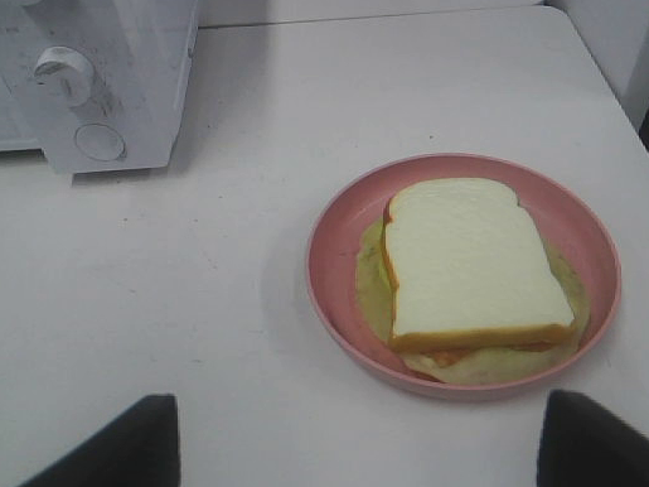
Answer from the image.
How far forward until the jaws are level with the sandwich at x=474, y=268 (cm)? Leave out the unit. 26.4
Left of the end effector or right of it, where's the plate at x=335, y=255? left
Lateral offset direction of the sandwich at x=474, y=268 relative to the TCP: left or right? right
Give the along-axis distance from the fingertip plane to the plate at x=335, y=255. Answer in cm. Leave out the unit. 33.0
